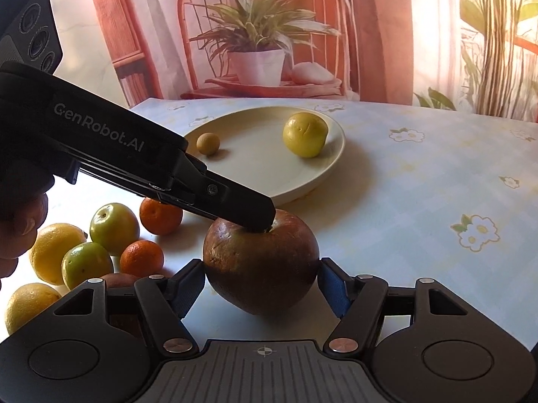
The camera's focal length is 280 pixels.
the green apple near x=87, y=261 is the destination; in depth from the camera, the red apple near x=262, y=273 goes farther
If the green apple near x=87, y=261 were picked up and set down at the red apple near x=262, y=273, it would have traveled across the image to the right.
The yellow lemon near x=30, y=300, compared to the red apple near x=262, y=273, appears on the left side in the image.
